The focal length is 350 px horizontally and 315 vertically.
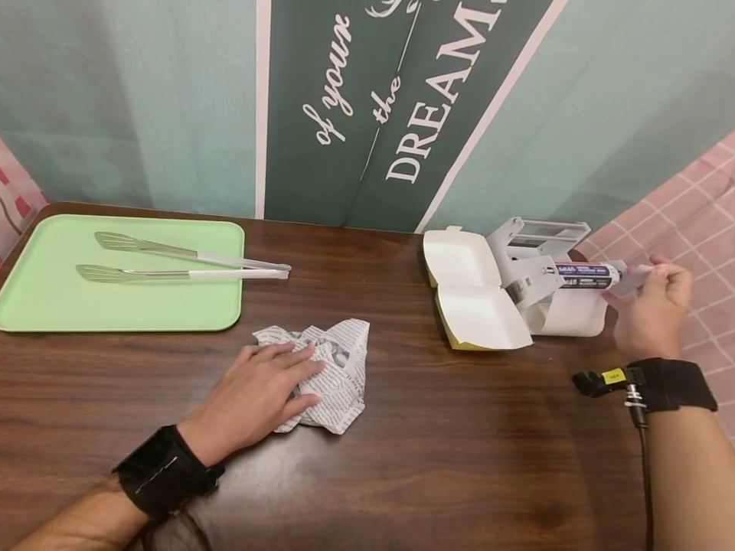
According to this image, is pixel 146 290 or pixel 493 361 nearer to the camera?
pixel 146 290

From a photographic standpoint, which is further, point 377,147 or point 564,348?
point 564,348

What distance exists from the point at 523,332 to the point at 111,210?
2.300 feet

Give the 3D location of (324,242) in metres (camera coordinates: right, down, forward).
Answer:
(-0.078, -0.066, 0.635)

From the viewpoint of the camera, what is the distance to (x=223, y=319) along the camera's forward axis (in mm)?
463

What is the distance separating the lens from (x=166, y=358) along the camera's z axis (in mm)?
422

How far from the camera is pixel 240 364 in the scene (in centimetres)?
36.7

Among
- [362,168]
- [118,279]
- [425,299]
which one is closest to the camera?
[118,279]

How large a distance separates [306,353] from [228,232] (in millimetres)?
265

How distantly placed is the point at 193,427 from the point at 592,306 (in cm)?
57.2

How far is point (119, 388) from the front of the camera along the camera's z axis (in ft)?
1.261

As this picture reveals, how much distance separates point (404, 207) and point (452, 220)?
4.05 inches

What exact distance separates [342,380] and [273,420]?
0.106 meters

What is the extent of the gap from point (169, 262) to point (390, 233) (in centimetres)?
39.6

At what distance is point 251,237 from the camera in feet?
2.023

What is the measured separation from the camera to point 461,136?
52.7 centimetres

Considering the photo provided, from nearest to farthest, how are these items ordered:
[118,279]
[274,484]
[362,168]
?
[274,484], [118,279], [362,168]

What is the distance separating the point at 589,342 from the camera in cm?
64.3

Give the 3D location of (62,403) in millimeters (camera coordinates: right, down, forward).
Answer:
(-346, 163, 359)

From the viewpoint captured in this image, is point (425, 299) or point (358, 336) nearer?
point (358, 336)

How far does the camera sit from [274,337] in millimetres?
443

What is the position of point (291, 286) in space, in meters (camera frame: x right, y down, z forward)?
(-0.122, 0.019, 0.552)

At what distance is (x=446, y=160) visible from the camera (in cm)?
55.9
